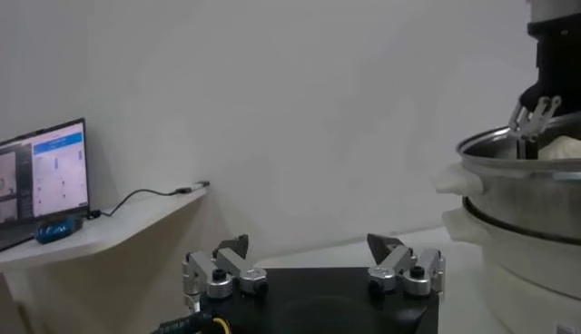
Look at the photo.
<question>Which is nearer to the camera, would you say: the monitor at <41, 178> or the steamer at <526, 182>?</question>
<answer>the steamer</answer>
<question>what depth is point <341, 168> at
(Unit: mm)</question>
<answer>682 millimeters</answer>
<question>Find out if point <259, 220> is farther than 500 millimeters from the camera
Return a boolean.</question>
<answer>true</answer>
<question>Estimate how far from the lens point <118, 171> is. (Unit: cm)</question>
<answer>77.4 centimeters</answer>
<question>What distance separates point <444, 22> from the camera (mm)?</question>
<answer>597 millimeters</answer>
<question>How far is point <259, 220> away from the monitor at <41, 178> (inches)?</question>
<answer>22.5 inches</answer>
